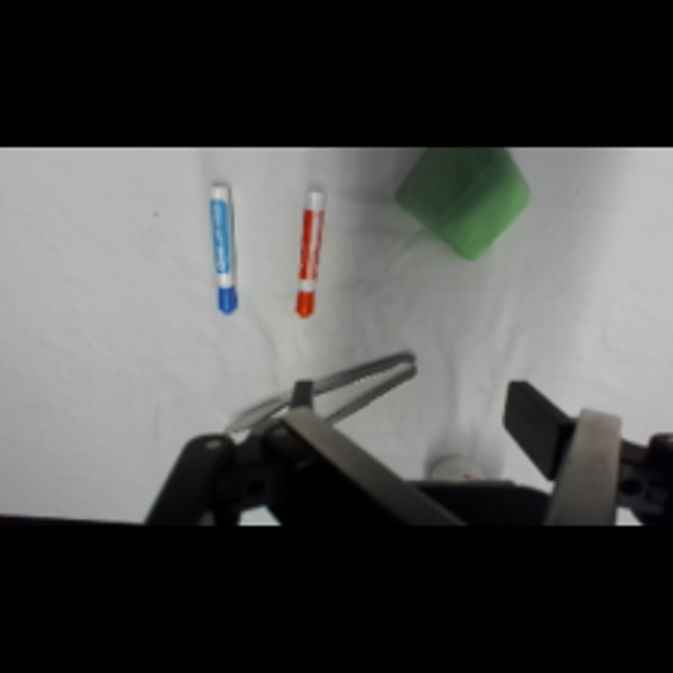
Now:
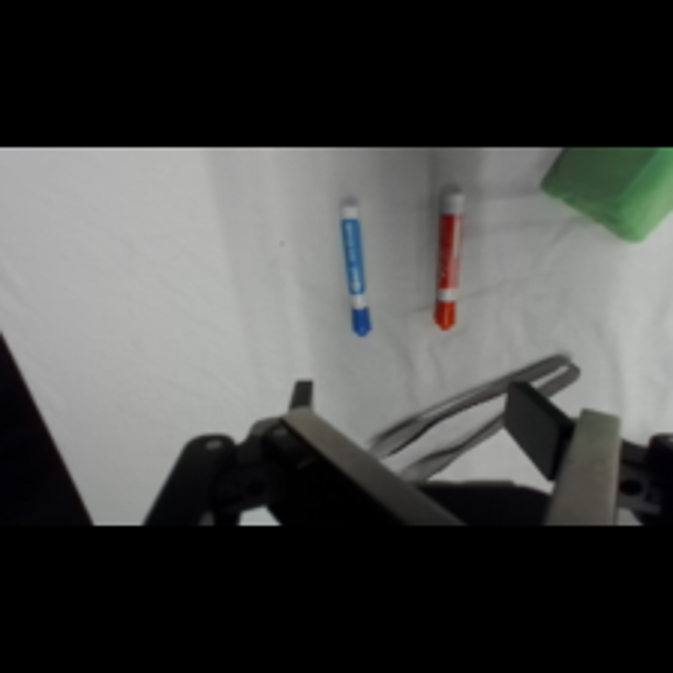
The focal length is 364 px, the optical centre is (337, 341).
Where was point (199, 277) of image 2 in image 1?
[68, 235]
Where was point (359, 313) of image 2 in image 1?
[224, 292]
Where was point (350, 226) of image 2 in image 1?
[217, 207]
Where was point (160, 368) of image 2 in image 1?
[25, 322]
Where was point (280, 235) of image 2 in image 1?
[152, 205]
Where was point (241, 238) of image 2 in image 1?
[113, 202]
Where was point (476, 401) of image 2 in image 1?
[331, 387]
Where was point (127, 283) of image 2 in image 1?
out of view
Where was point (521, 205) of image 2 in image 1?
[376, 212]
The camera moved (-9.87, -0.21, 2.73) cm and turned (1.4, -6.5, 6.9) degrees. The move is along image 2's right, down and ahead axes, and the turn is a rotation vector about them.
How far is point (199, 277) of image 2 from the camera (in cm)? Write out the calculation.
In image 1: (68, 235)
Lens distortion: small
Without the rotation = (68, 235) rotated by (-1.4, 6.5, -6.9) degrees = (119, 280)
Parallax in x = 119 - 199 = -80 px
Pixels from centre = 119 - 337 = -218 px
Depth = (focal length * move right - pixels from centre * move ahead) / parallax = (364 * (-9.87) - (-218) * 2.73) / (-80) = (-3592.68 - (-595.14)) / (-80) = -2997.54 / (-80) = 37.5 cm
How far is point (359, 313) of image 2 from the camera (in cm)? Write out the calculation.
In image 1: (224, 292)
Lens distortion: small
Without the rotation = (224, 292) rotated by (-1.4, 6.5, -6.9) degrees = (264, 313)
Parallax in x = 264 - 359 = -95 px
Pixels from centre = 264 - 337 = -73 px
Depth = (focal length * move right - pixels from centre * move ahead) / parallax = (364 * (-9.87) - (-73) * 2.73) / (-95) = (-3592.68 - (-199.29)) / (-95) = -3393.39 / (-95) = 35.7 cm
